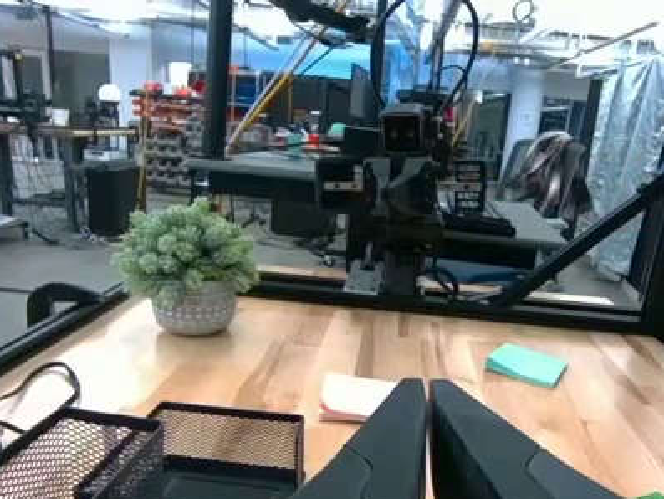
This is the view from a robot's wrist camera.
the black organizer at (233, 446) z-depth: 0.387 m
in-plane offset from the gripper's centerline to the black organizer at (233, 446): Left by 0.114 m, then down by 0.170 m
